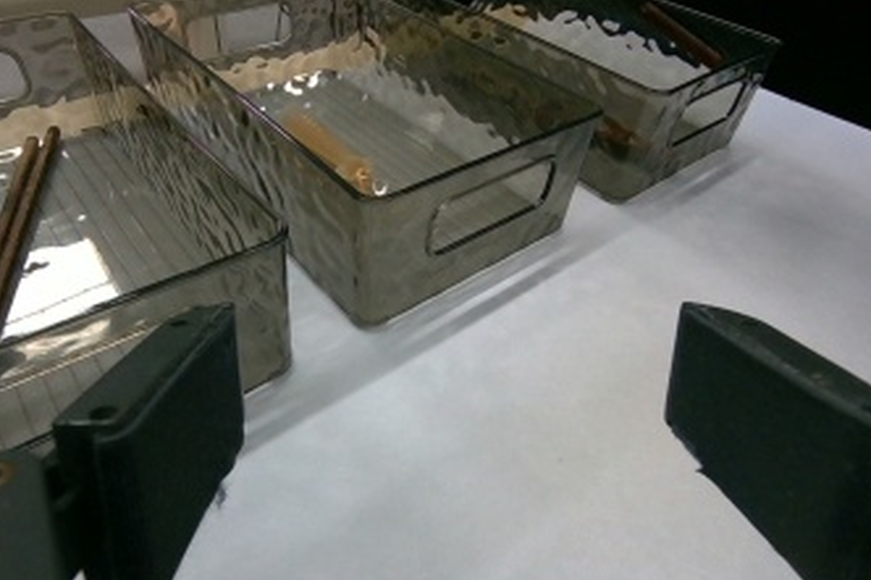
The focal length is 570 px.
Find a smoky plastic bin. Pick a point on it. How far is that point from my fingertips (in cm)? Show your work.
Where the fingertips would meet: at (460, 332), depth ~ 11.4 cm
Smoky plastic bin: at (402, 143), depth ~ 40.2 cm
Ahead = object depth - fingertip depth = 40.2 - 11.4 = 28.8 cm
Right of the fingertips ~ -1.6 cm
Down from the fingertips ~ -11.4 cm
Distance = sqrt(ahead**2 + right**2 + down**2) = sqrt(28.8**2 + (-1.6)**2 + (-11.4)**2) = 31.0 cm
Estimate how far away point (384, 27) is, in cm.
40.4
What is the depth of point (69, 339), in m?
0.168
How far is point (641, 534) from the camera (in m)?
0.210
